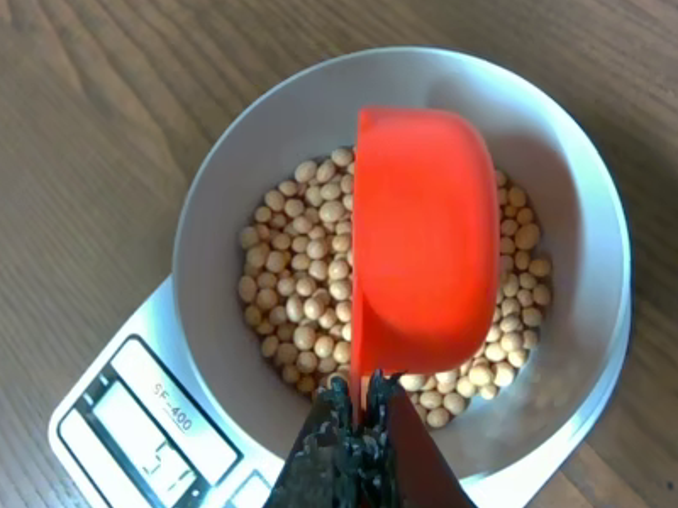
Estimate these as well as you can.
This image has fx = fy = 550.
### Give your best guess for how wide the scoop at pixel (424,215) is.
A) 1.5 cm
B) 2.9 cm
B) 2.9 cm

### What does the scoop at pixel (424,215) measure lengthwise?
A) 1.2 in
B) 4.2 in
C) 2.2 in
C) 2.2 in

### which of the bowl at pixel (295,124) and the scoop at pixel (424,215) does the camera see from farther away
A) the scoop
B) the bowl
B) the bowl

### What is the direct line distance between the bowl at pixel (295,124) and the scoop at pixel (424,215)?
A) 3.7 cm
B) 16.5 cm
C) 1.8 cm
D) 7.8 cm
D) 7.8 cm

